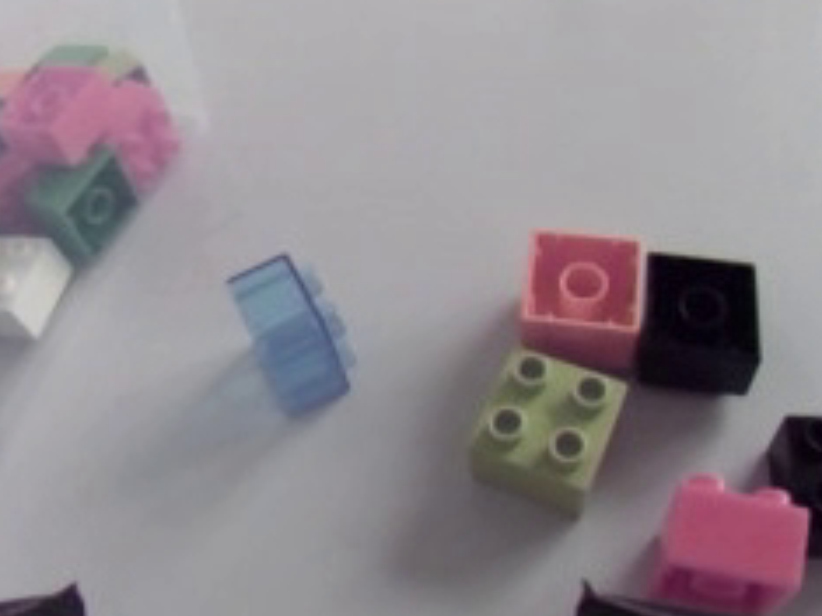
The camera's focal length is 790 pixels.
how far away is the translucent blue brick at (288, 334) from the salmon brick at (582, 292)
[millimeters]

82 millimeters

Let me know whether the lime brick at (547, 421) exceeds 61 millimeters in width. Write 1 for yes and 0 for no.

0

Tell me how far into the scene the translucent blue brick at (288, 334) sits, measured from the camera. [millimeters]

208 millimeters

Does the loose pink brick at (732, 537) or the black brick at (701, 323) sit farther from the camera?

the black brick

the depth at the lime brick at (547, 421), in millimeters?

190 millimeters

